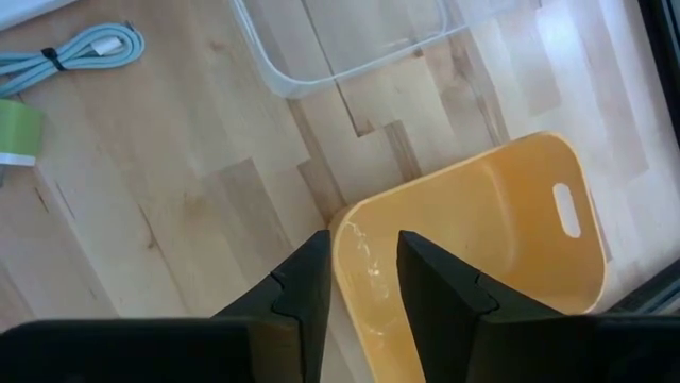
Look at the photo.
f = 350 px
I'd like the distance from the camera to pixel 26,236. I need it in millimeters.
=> 232 millimeters or so.
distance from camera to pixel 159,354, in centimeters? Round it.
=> Somewhere near 3 centimeters.
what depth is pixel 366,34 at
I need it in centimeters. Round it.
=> I'd say 29 centimeters.
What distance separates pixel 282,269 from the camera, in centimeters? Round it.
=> Approximately 8 centimeters.
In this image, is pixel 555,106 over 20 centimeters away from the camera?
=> yes
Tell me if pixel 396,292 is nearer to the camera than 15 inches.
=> yes
